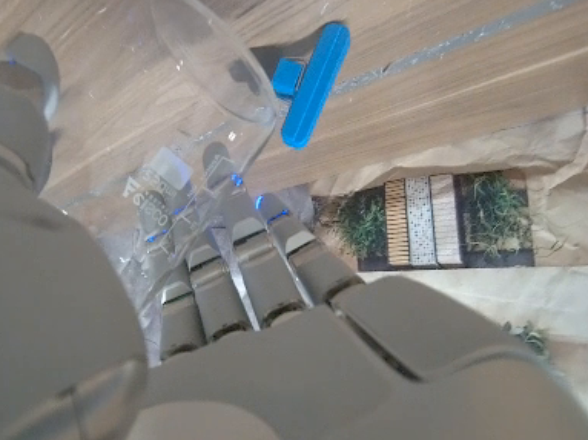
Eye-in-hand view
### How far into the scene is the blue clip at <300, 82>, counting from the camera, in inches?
9.7in.

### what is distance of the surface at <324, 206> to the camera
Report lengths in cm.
59.5cm.

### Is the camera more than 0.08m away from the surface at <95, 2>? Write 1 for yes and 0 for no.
1

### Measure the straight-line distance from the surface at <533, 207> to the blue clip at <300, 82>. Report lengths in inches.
15.8in.

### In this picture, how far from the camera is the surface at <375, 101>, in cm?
37.3cm.

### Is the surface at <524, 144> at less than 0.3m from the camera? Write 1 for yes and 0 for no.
0

